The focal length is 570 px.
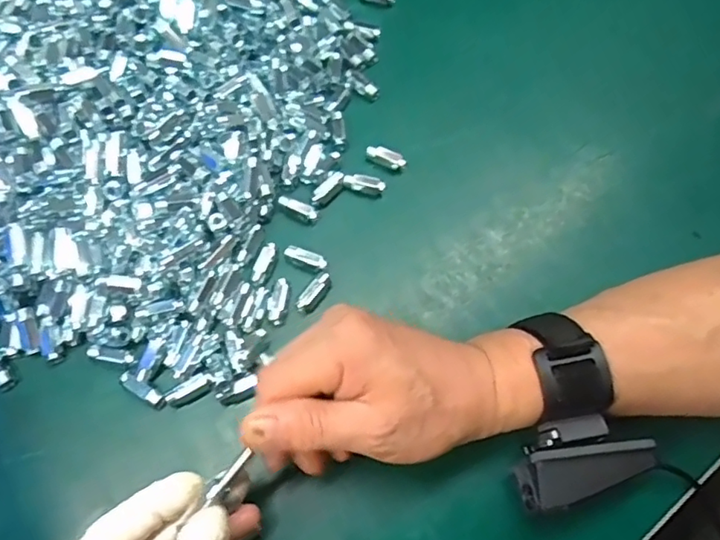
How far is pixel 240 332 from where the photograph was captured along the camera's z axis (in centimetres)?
34.4

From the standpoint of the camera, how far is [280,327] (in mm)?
351

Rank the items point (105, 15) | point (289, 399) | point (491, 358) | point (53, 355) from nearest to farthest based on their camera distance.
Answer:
point (289, 399), point (491, 358), point (53, 355), point (105, 15)

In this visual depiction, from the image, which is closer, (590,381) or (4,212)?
(590,381)

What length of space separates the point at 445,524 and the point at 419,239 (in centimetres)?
17.3

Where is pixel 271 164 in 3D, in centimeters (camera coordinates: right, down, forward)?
(-6.0, -7.1, 38.3)

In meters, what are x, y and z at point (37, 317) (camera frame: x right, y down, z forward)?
(-0.195, 0.029, 0.338)

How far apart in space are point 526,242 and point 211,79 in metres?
0.237

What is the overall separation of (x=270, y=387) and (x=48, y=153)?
21.2cm

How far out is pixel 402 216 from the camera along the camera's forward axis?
0.387 meters

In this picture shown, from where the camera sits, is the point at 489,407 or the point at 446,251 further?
the point at 446,251

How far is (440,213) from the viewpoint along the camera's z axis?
38.6cm

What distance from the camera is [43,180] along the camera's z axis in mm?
344

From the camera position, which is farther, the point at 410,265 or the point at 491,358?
the point at 410,265

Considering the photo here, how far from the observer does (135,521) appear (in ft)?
0.819

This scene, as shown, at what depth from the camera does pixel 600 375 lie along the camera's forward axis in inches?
11.25

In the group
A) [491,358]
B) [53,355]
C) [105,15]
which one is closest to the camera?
[491,358]

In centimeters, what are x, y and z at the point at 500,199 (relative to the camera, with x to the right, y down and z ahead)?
(9.3, -4.7, 38.4)

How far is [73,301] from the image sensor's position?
335 millimetres

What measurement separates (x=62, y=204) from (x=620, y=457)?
34.9 cm

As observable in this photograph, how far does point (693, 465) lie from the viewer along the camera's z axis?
0.317 metres

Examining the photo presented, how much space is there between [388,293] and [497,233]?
0.275 ft

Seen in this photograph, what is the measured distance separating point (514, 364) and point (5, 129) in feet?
1.083
